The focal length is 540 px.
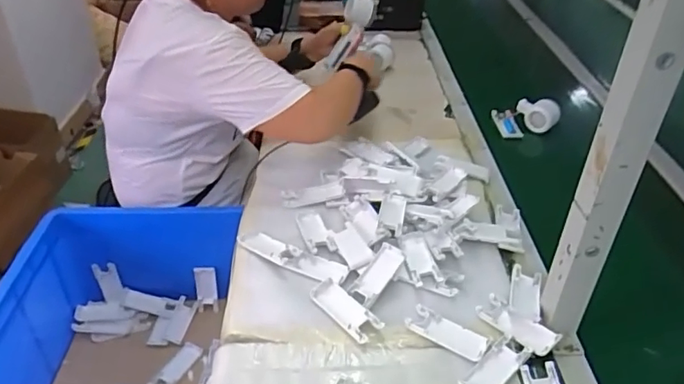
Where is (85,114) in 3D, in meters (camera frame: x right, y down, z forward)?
(-0.979, -0.296, 2.072)

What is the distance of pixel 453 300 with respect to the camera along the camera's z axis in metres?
0.73

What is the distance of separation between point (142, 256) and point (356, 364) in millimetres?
532

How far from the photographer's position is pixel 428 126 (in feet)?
3.70

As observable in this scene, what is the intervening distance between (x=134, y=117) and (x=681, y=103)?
1585mm

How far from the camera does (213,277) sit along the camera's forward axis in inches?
40.44

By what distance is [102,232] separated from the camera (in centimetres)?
96.8

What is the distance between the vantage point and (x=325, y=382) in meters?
0.62

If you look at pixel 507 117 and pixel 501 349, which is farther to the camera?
pixel 507 117

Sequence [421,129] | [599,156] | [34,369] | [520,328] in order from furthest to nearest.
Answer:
1. [421,129]
2. [34,369]
3. [520,328]
4. [599,156]

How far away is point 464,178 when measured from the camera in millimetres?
905

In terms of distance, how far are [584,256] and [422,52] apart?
94.5cm

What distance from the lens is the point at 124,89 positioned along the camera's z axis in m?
0.96

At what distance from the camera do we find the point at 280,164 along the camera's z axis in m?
1.00

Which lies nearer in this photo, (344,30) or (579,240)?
(579,240)

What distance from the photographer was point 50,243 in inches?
37.32

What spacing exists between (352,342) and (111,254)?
546 millimetres

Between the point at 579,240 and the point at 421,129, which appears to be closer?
the point at 579,240

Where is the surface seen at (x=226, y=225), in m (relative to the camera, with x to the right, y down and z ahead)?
(-0.209, 0.060, 0.979)

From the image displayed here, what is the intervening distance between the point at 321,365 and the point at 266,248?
206 millimetres

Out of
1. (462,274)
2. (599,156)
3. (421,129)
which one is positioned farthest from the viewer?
(421,129)

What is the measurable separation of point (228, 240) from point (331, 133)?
27.3 cm

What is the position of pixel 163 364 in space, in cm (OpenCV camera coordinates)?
(-31.7, 30.8, 95.9)
